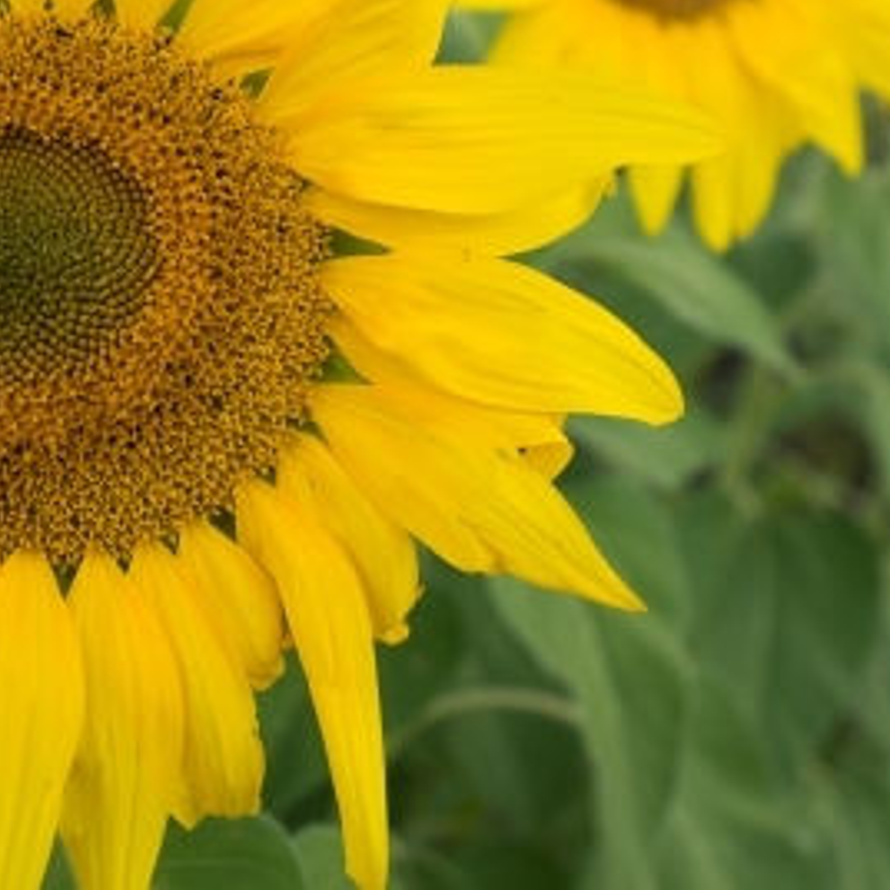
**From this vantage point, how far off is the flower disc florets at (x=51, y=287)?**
523 millimetres

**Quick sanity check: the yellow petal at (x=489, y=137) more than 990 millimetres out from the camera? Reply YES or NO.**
NO

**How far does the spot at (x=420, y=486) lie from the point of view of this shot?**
495 millimetres

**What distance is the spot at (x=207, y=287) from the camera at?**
519 millimetres

